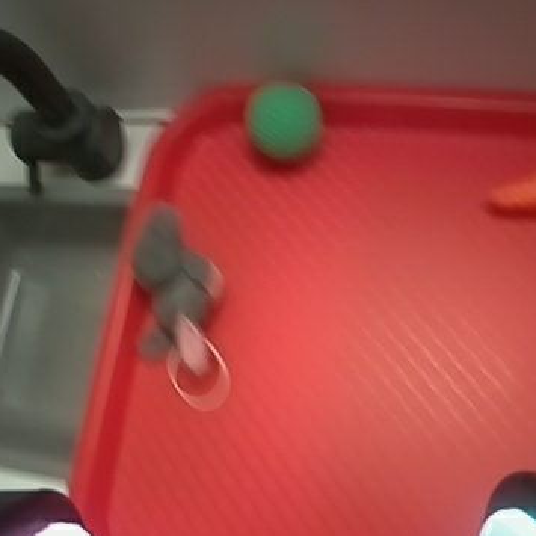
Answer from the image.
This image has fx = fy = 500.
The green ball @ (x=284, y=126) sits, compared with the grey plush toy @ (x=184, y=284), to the right in the photo.
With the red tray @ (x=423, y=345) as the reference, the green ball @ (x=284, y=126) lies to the left in the picture.
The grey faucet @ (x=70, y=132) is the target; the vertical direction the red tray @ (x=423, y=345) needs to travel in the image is up.
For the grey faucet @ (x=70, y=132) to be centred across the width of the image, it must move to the right.
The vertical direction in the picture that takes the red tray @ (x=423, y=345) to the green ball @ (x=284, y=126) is up.
